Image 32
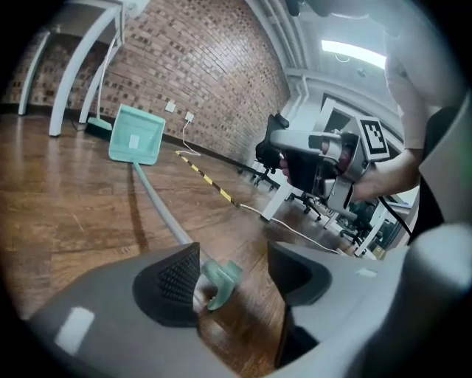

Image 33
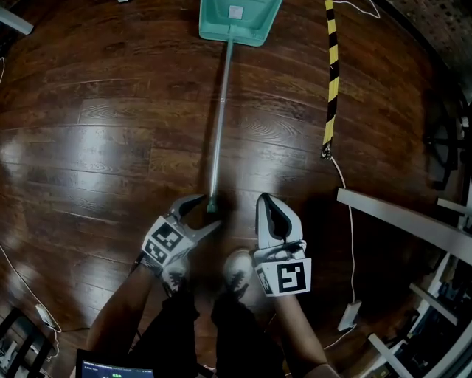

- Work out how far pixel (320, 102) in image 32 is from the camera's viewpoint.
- 181 cm
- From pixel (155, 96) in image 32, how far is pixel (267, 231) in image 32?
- 144 cm
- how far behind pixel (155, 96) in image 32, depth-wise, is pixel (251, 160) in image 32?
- 193 cm
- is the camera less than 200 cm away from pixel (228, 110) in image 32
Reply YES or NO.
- YES
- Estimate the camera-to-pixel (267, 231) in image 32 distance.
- 45 cm
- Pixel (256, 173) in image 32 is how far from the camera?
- 165 cm
